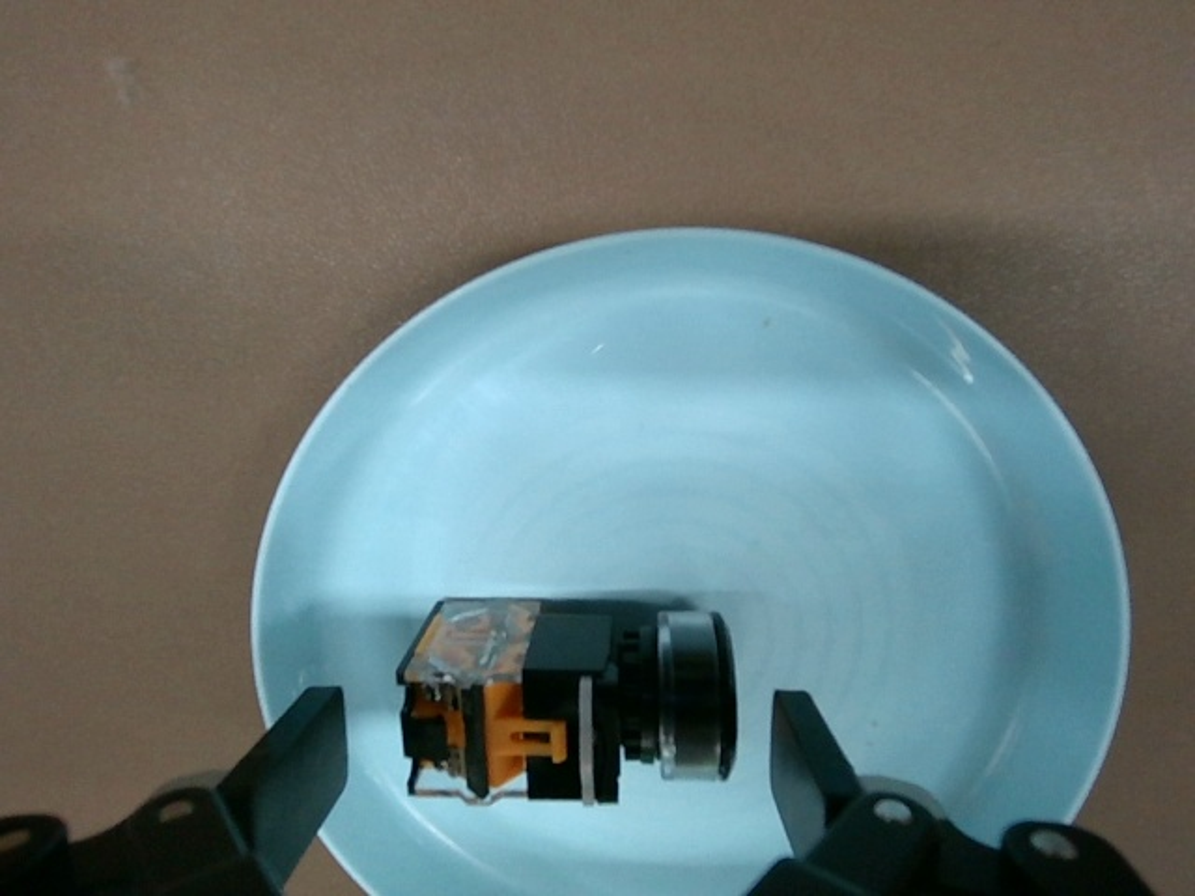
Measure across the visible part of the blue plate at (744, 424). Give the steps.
True size ~ 17.8 cm
Edges: (258, 562), (1123, 562)
Size in pixels = 1123 - 258 = 865 px
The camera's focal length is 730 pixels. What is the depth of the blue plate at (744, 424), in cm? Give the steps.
Depth = focal length * true size / size in pixels = 730 * 17.8 / 865 = 15.0 cm
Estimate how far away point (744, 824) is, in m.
0.180
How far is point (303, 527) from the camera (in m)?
0.156
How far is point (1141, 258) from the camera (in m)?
0.150
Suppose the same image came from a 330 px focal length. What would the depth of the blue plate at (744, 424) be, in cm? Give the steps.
Depth = focal length * true size / size in pixels = 330 * 17.8 / 865 = 6.8 cm
